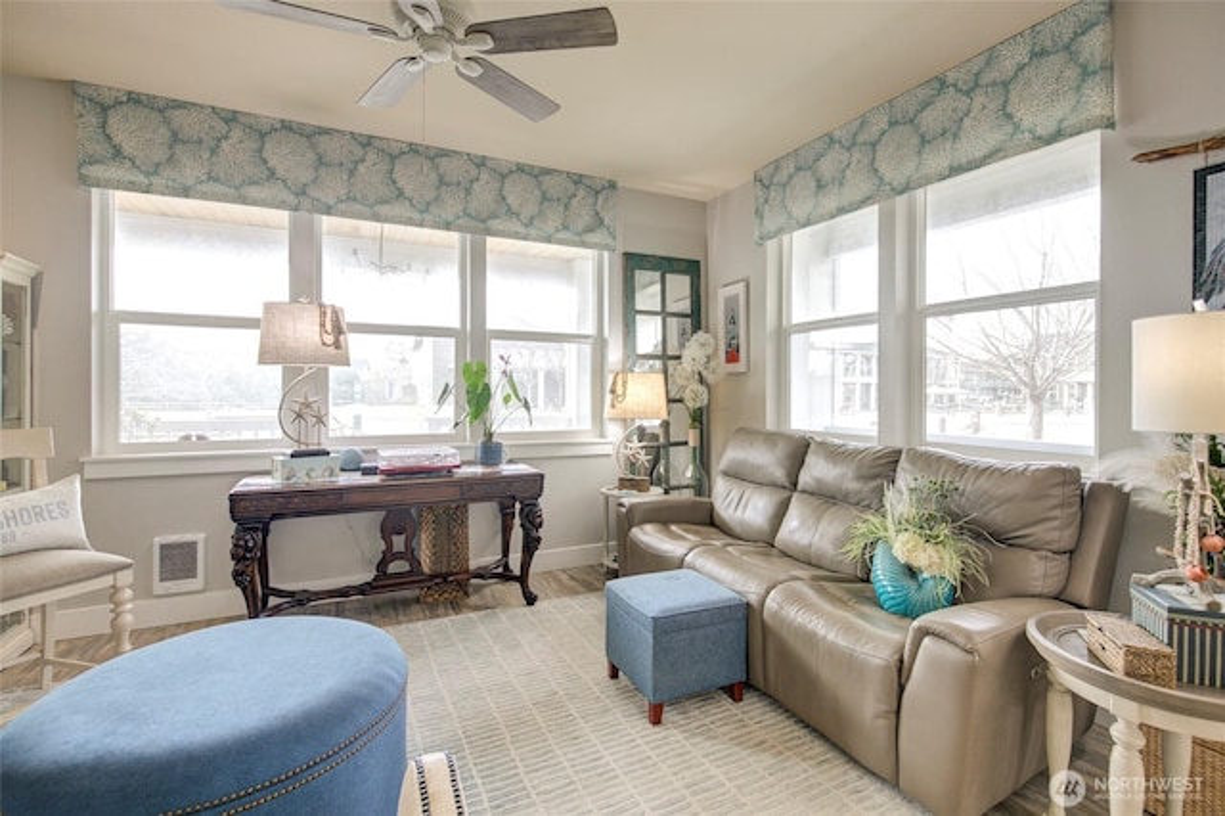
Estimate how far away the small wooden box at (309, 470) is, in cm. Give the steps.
Edges: (272, 469), (339, 468)
Actual span ≈ 35.7 cm
Span in the image = √((339 - 272)² + (469 - 468)²) = 67 px
Focal length ≈ 540 px
Depth = focal length × actual span / span in the image = 540 × 35.7 / 67 = 287.7 cm
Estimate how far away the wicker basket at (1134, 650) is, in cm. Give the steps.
Edges: (1083, 635), (1176, 664)
Actual span ≈ 22.8 cm
Span in the image = √((1176 - 1083)² + (664 - 635)²) = 97 px
Depth = focal length × actual span / span in the image = 540 × 22.8 / 97 = 126.9 cm
